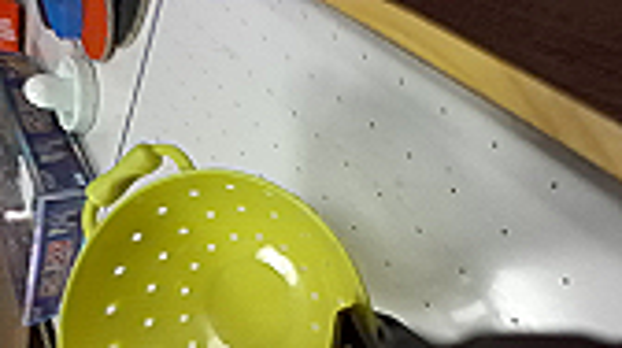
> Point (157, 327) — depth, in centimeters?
16.7 centimeters
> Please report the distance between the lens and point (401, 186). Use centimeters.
16.4 centimeters
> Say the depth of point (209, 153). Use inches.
10.7 inches
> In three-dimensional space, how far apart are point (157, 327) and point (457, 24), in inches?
7.7 inches
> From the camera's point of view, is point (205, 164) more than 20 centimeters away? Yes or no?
Yes
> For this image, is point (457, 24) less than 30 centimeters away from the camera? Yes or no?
Yes
